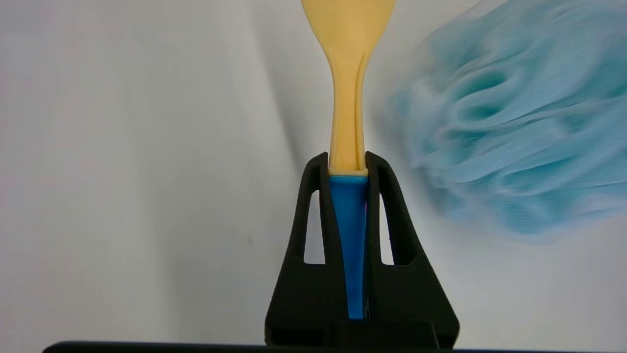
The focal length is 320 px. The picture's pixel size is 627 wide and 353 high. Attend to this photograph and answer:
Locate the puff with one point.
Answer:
(504, 142)

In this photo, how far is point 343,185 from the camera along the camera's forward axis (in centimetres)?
12.6

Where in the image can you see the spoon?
(347, 88)

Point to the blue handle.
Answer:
[350, 230]
